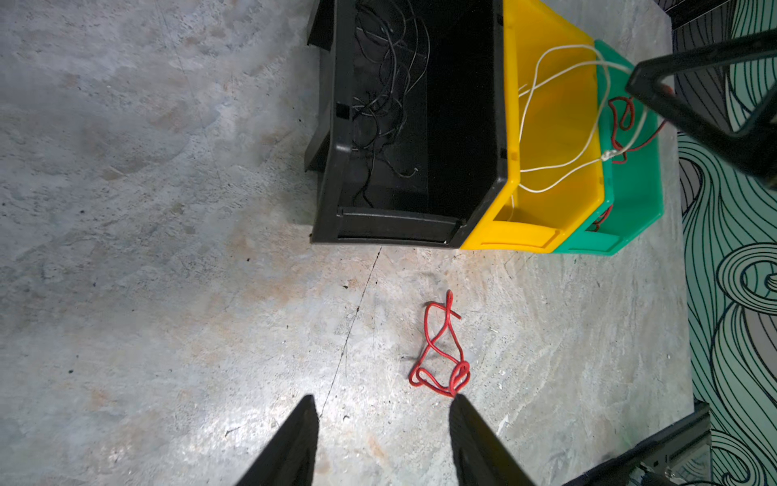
Question: If this image were displayed normally, would the part of the yellow bin at (551, 213) show up on the left or right half?
Answer: Right

Question: After a quarter turn to the right, which edge would the yellow bin at (551, 213) be closer to, the top or bottom?
Answer: Bottom

